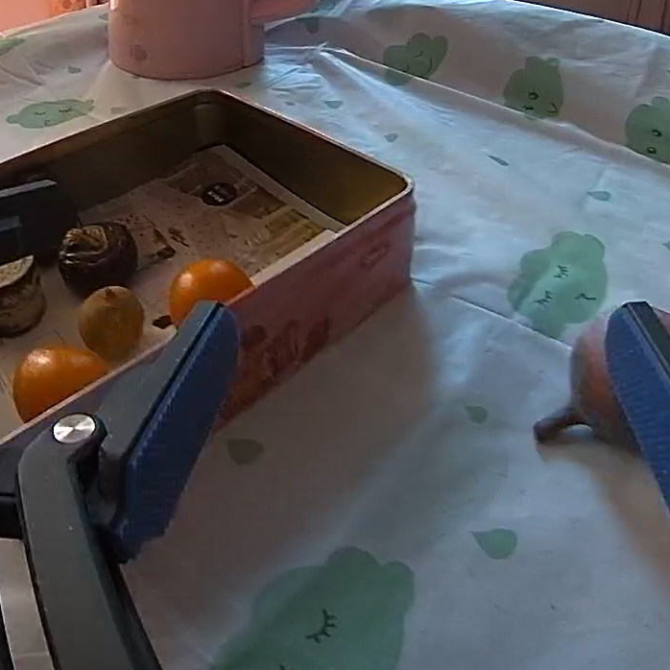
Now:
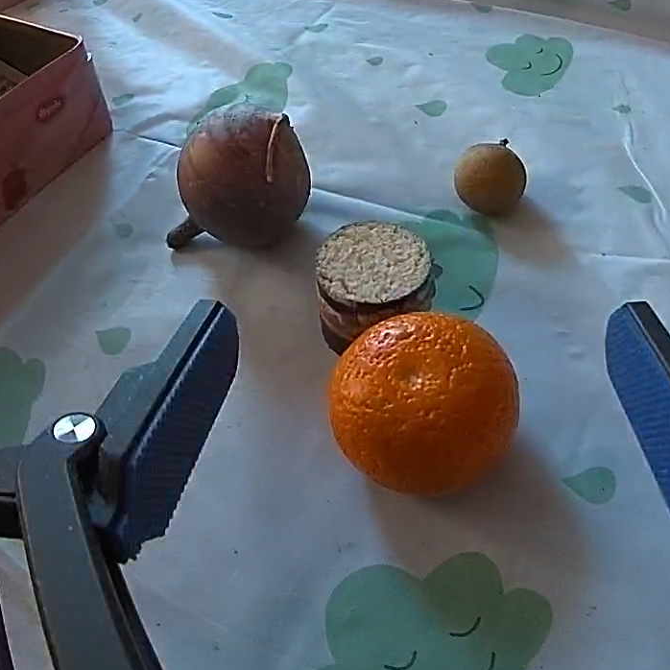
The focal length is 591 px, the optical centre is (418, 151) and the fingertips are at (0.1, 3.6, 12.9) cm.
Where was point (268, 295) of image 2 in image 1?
[648, 495]
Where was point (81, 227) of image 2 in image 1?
[413, 401]
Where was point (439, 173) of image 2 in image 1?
out of view
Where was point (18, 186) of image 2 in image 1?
[320, 337]
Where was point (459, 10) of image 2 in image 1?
out of view
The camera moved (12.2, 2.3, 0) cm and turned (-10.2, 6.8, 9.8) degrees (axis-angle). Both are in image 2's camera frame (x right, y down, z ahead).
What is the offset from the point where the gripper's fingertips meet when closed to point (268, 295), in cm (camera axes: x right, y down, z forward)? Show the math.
In image 1: (648, 495)
Lens distortion: too large to triangulate
Estimated depth: about 18.6 cm
Right of the camera: about -4.9 cm
Down from the camera: about 4.7 cm
From the fingertips = (right, down, depth) - fingertips = (-4.9, 4.7, 18.6) - (0.1, 3.6, 12.9) = (-5.0, 1.1, 5.7) cm
Between the fingers? no
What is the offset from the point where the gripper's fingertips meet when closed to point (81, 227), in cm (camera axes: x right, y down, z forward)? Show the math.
In image 1: (413, 401)
Lens distortion: too large to triangulate
Estimated depth: about 20.7 cm
Right of the camera: about -13.5 cm
Down from the camera: about 3.0 cm
From the fingertips = (right, down, depth) - fingertips = (-13.5, 3.0, 20.7) - (0.1, 3.6, 12.9) = (-13.6, -0.6, 7.8) cm
Between the fingers? no
